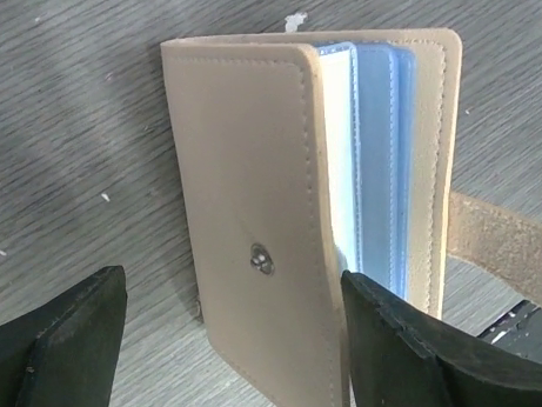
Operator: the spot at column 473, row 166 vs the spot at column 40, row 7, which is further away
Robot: the spot at column 473, row 166
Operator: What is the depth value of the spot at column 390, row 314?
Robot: 0.107 m
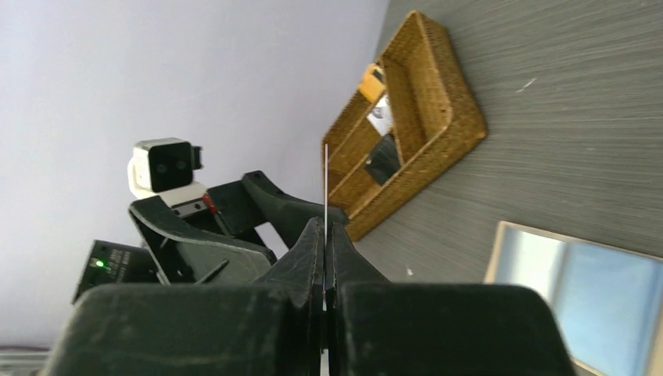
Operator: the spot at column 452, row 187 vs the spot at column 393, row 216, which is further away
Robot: the spot at column 393, row 216
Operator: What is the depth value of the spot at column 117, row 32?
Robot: 0.632 m
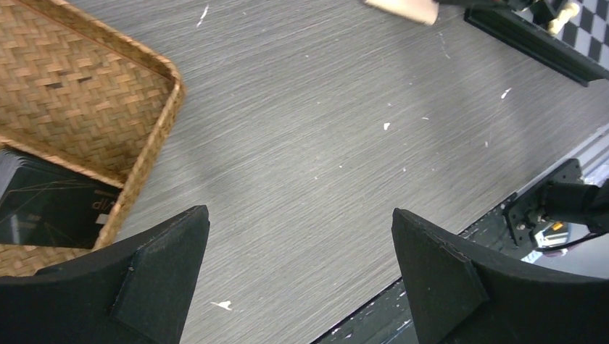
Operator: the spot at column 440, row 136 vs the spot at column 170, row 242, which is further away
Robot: the spot at column 440, row 136
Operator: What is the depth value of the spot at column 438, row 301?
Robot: 0.098 m
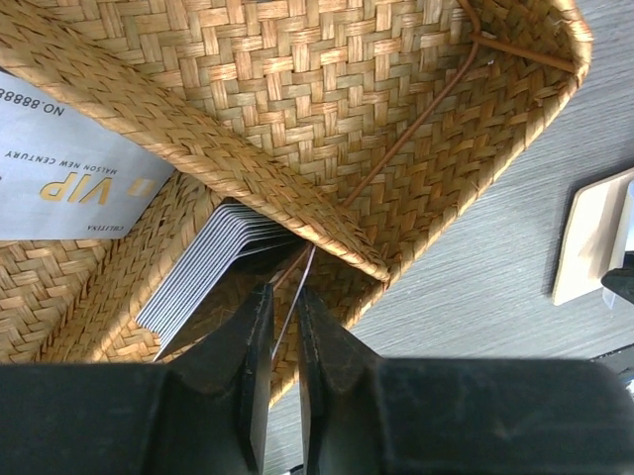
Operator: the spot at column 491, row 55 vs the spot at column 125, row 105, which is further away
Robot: the spot at column 491, row 55
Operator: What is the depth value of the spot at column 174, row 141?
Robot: 0.118 m
